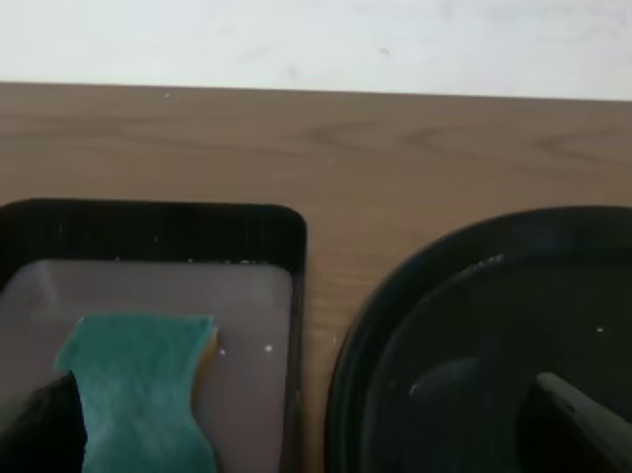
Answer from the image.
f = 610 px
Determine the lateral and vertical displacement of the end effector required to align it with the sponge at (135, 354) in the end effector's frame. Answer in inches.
3.0 inches to the left, then 4.6 inches down

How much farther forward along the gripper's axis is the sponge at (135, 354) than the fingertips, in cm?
14.4 centimetres

